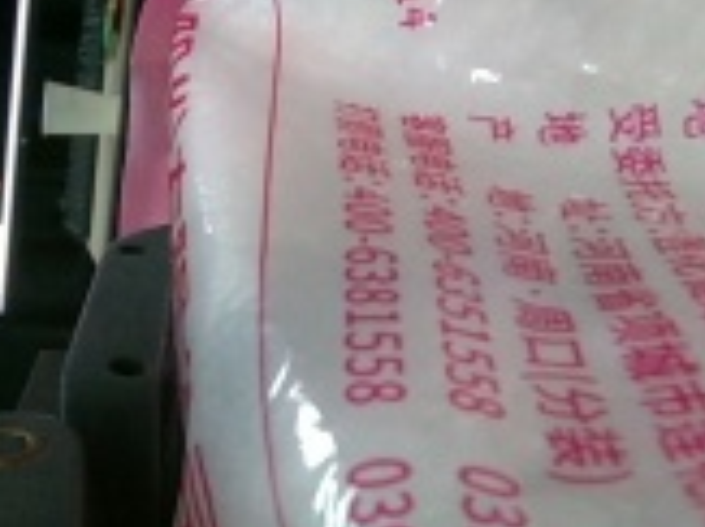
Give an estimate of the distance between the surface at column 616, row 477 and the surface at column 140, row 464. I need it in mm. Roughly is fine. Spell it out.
Forty millimetres.

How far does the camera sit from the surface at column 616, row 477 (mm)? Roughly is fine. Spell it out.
Seventy-six millimetres.

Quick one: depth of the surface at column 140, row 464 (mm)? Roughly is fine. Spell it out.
Eighty-two millimetres.

